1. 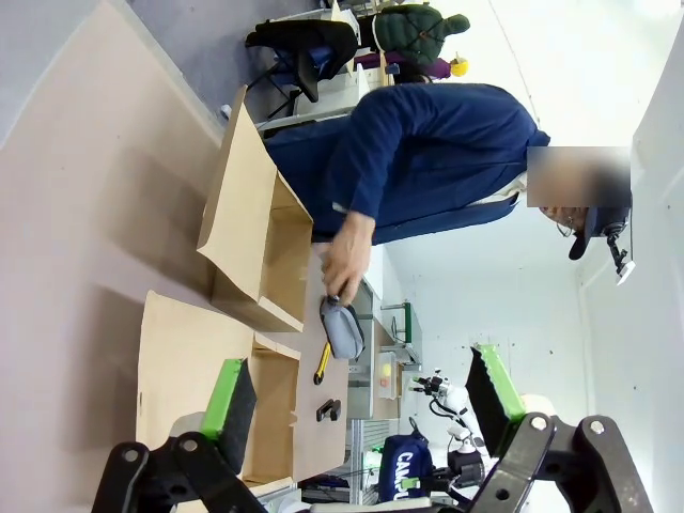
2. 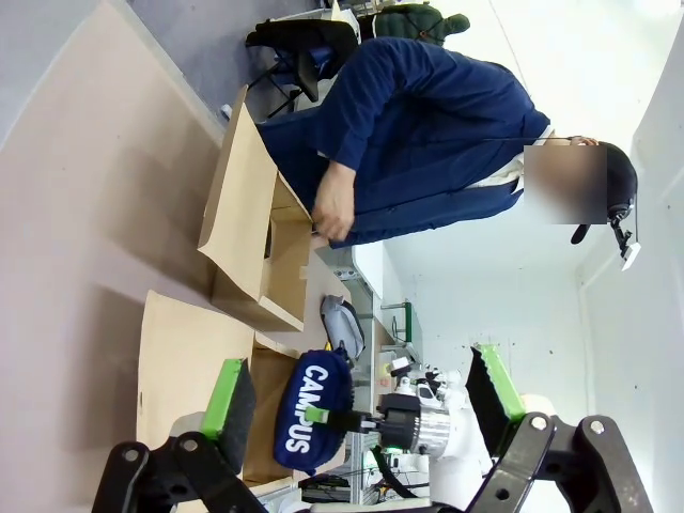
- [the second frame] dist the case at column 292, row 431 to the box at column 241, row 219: 342 millimetres
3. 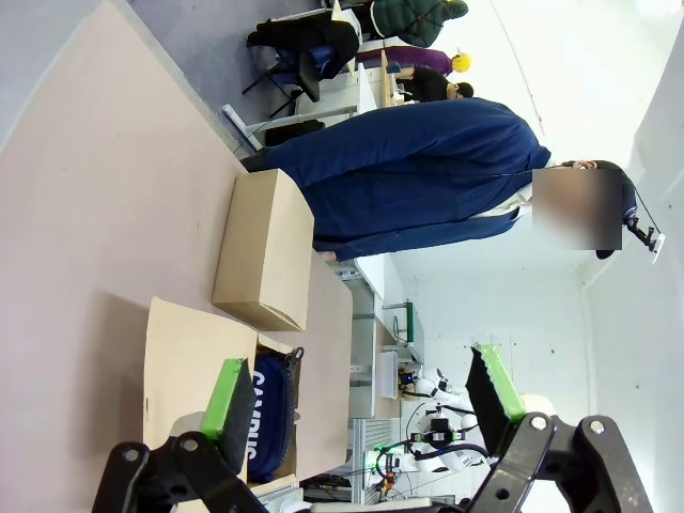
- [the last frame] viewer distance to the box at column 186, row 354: 398 millimetres
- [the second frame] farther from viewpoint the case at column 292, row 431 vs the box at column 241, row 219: the case
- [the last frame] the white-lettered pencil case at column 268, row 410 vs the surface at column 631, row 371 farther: the surface at column 631, row 371
